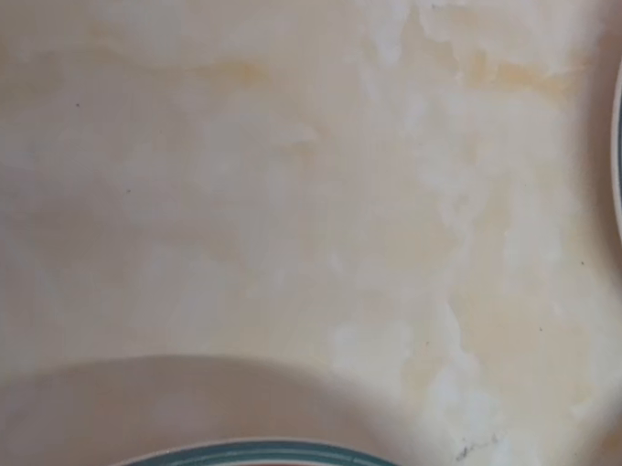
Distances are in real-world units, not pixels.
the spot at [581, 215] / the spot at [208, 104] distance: 13.4 centimeters
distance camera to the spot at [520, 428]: 20.1 centimeters
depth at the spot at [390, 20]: 18.8 centimeters
